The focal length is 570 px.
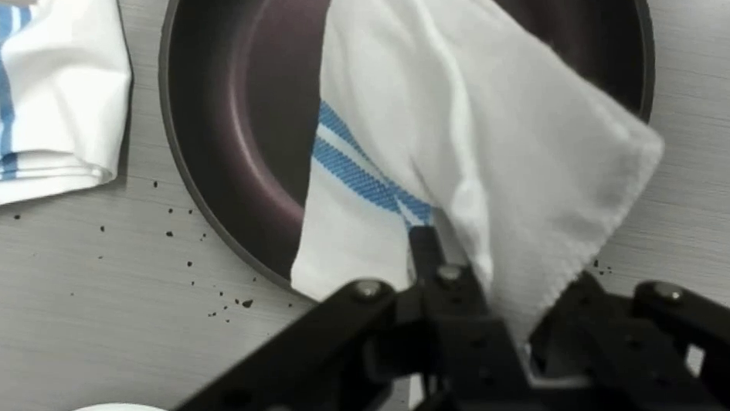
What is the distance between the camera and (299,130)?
16.63 inches

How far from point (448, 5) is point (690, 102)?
0.329m

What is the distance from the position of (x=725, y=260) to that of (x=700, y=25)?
17.2cm

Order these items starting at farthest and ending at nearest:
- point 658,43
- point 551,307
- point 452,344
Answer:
point 658,43, point 551,307, point 452,344

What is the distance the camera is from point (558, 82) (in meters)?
0.134

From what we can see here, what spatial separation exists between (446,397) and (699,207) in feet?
1.312

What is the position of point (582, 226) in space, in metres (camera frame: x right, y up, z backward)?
(0.049, -0.005, -0.128)

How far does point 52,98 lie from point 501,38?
1.222 ft

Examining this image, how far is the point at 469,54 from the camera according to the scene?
0.496 feet

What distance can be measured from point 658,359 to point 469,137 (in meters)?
0.071

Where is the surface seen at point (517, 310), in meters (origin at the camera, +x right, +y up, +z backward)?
(0.037, -0.025, -0.137)

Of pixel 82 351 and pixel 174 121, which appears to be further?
pixel 82 351

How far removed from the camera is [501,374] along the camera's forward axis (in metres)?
0.090

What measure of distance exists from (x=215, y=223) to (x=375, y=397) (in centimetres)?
28.0

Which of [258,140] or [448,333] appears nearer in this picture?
[448,333]

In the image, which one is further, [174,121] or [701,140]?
[701,140]

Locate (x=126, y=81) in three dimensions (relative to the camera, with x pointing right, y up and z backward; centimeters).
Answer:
(-17.7, 9.2, -41.9)

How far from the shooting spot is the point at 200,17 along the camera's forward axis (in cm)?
39.1

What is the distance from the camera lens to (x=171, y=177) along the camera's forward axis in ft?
1.440

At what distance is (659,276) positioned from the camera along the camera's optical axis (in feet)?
1.393

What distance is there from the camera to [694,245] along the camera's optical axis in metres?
0.420

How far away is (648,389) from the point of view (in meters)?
0.088

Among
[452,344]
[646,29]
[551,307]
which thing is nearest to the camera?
[452,344]
